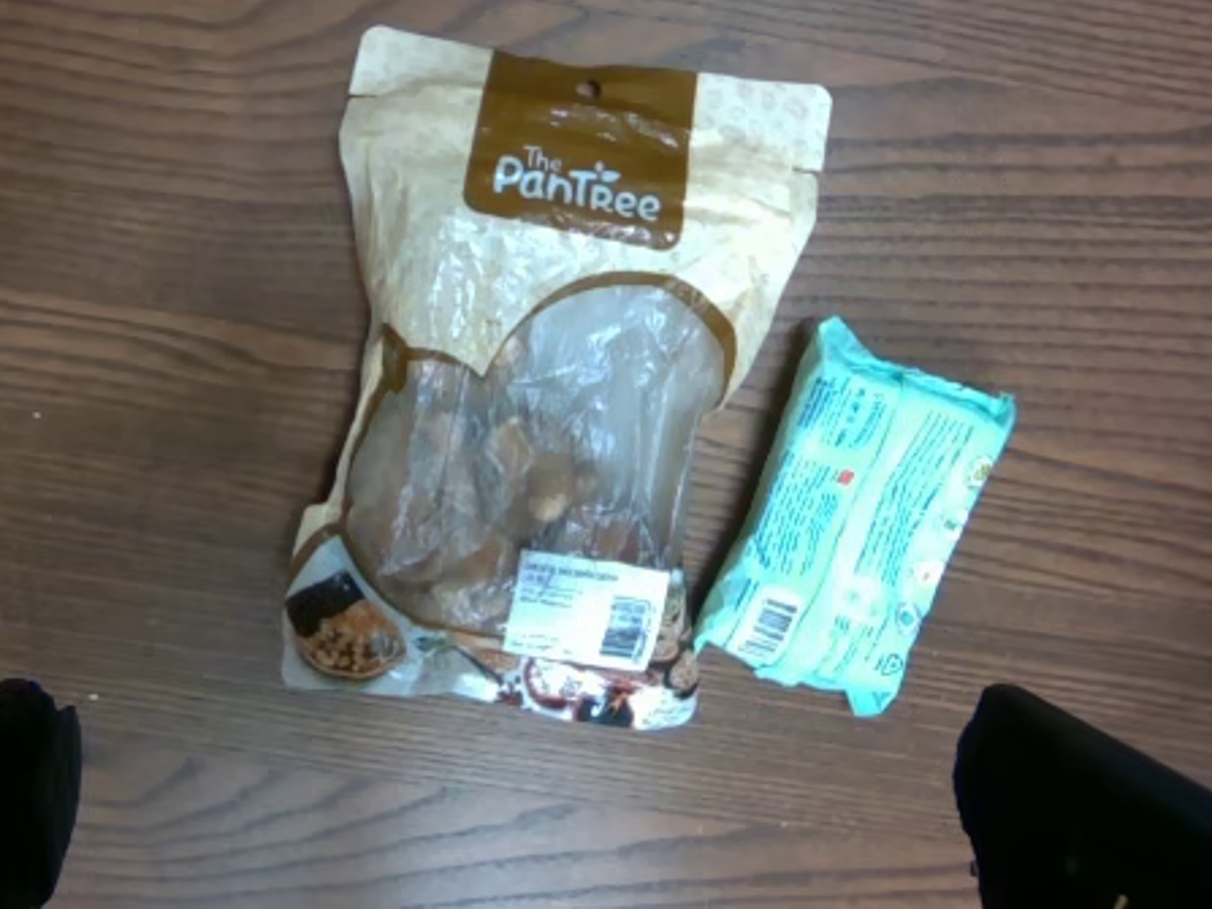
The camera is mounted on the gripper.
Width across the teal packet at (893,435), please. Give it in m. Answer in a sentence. The breadth of the teal packet at (893,435) is about 0.071 metres.
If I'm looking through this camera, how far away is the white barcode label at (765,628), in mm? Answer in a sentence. The white barcode label at (765,628) sits 304 millimetres from the camera.
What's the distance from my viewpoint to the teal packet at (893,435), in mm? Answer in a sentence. The camera sees the teal packet at (893,435) at a depth of 292 millimetres.
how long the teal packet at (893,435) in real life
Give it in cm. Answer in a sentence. Judging from the image, the teal packet at (893,435) is about 11.8 centimetres long.
